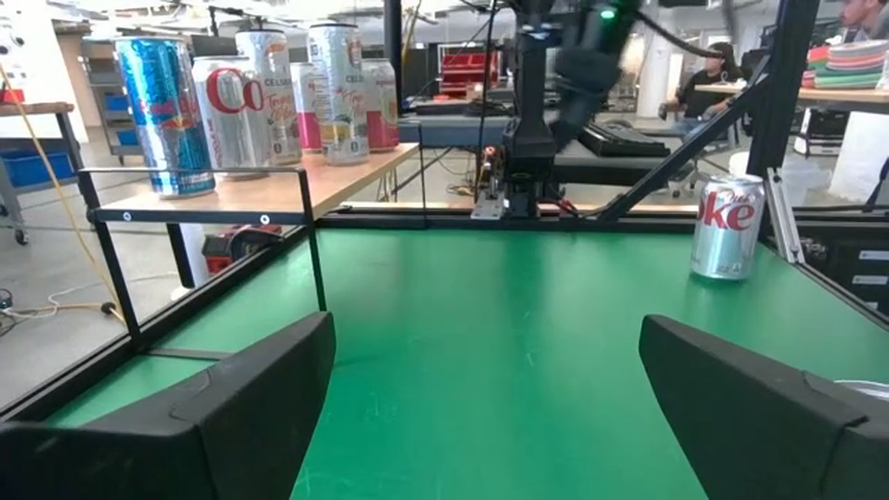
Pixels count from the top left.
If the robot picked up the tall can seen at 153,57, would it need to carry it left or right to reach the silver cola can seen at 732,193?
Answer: Right
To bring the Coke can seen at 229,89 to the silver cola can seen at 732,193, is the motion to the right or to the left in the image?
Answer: Right
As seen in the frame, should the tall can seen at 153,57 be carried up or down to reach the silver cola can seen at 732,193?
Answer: Down
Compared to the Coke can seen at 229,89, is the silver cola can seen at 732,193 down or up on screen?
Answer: Down
